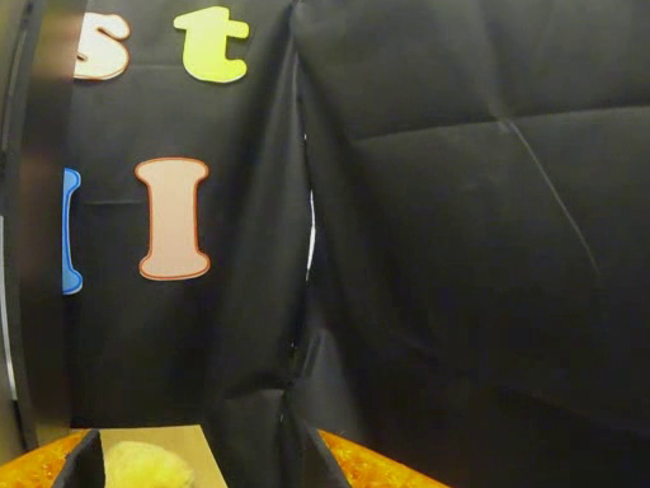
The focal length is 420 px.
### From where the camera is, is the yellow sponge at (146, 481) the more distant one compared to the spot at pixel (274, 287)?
No.

